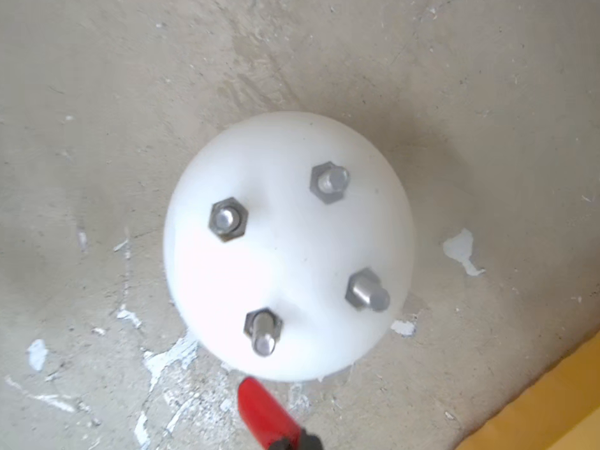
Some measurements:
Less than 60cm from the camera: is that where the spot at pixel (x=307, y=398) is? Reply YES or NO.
YES
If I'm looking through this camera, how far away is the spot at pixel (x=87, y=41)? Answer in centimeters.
approx. 25.7cm
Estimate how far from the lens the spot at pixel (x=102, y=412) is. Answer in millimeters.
approx. 265mm
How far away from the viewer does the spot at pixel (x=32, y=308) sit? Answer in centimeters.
approx. 25.9cm
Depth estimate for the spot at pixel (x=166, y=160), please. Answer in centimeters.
approx. 26.3cm
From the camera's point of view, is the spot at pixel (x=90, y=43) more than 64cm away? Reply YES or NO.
NO
